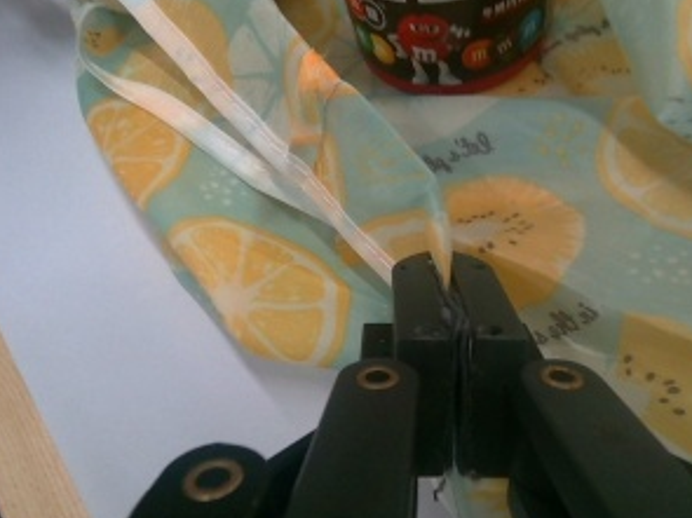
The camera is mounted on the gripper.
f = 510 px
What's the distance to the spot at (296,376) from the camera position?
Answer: 13.0 cm
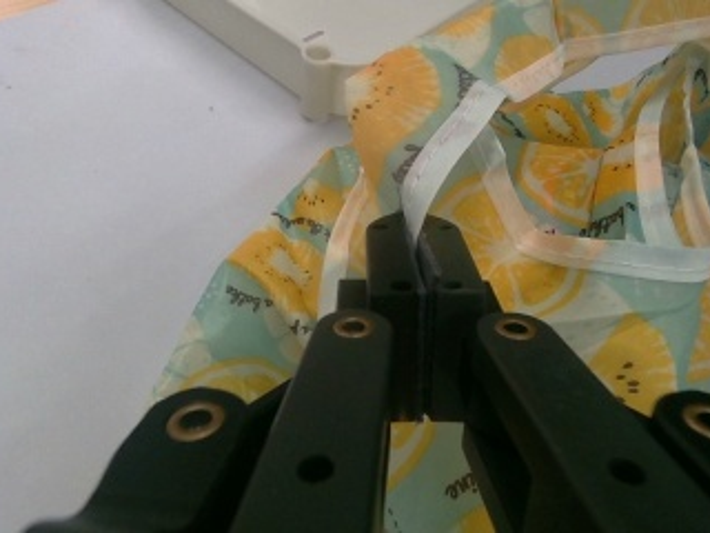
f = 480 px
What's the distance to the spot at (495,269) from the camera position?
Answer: 13.1 cm
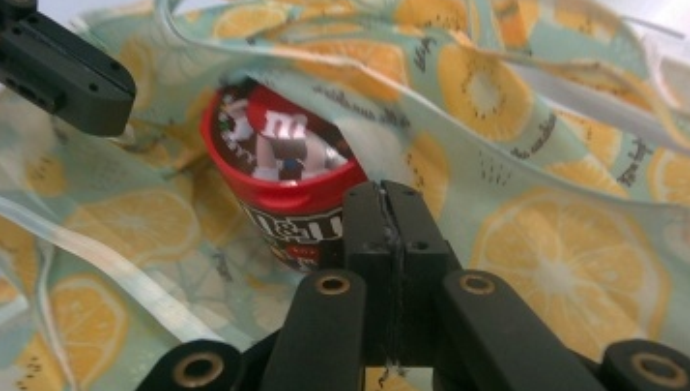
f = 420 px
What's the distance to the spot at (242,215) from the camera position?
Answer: 20.2 cm
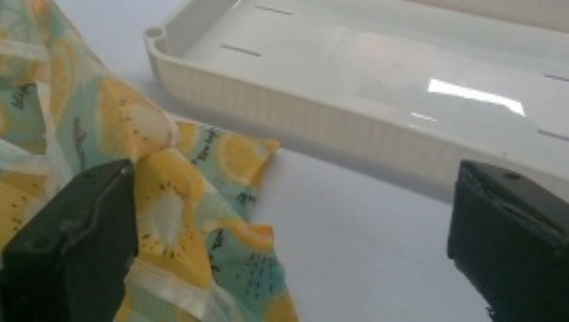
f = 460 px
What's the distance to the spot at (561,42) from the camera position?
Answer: 37.1 cm
